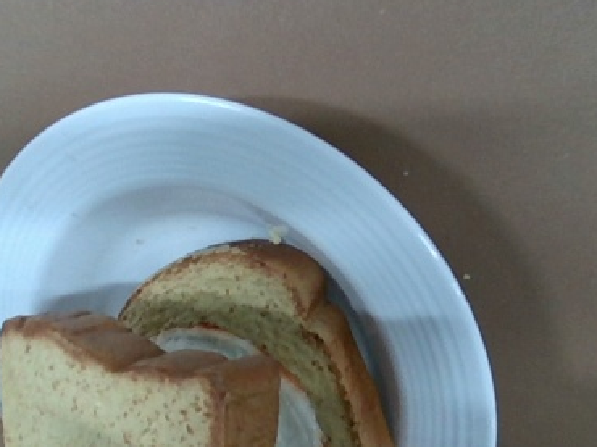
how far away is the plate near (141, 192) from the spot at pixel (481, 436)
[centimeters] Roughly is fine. About 14 cm apart.
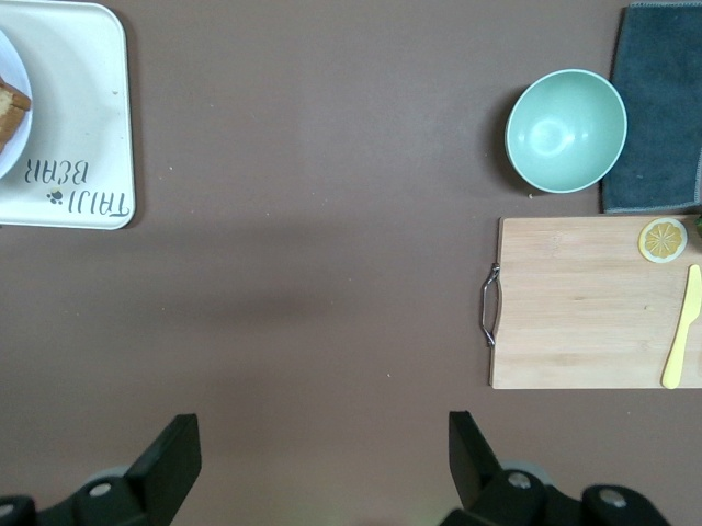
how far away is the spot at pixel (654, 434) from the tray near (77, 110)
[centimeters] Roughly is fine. About 89 cm apart.
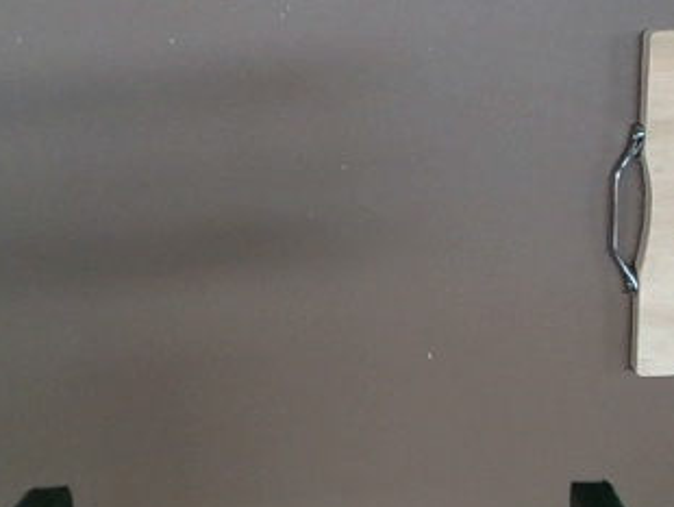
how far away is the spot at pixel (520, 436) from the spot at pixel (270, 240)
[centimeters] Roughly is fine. About 23 cm apart.
